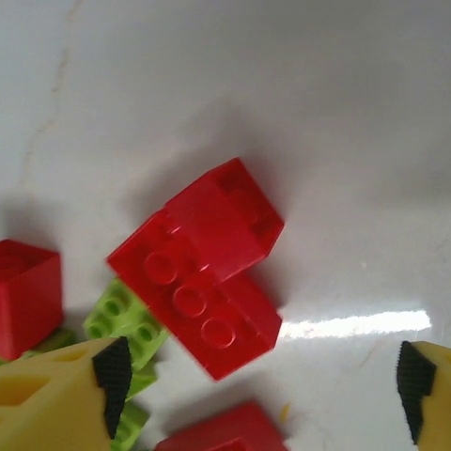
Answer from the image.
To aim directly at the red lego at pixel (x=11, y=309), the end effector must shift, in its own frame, down.
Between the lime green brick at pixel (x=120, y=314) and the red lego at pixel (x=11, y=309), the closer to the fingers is the lime green brick.
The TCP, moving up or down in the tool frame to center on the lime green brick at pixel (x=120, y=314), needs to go 24 mm down.
